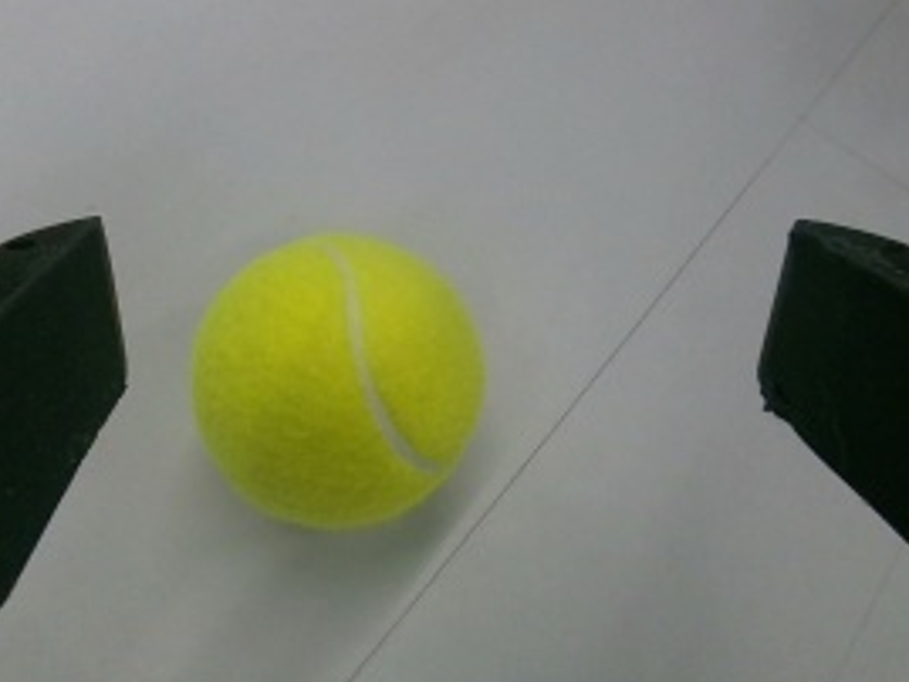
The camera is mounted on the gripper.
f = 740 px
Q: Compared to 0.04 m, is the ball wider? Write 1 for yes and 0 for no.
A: 1
